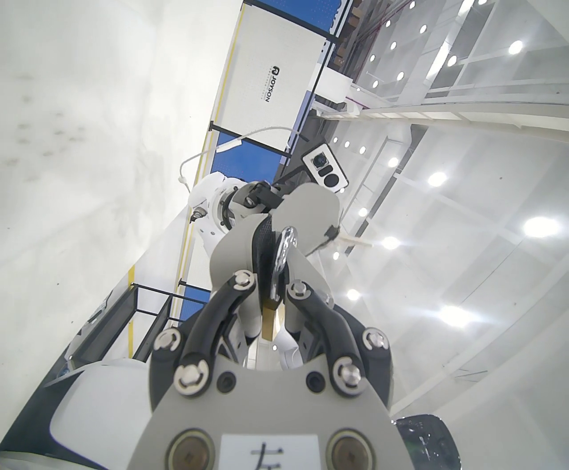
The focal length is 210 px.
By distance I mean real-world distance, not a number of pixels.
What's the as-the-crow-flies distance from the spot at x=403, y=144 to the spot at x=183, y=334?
583 cm
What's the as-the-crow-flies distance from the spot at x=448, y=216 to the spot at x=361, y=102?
324 cm
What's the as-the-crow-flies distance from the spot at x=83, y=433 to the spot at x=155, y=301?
308 cm
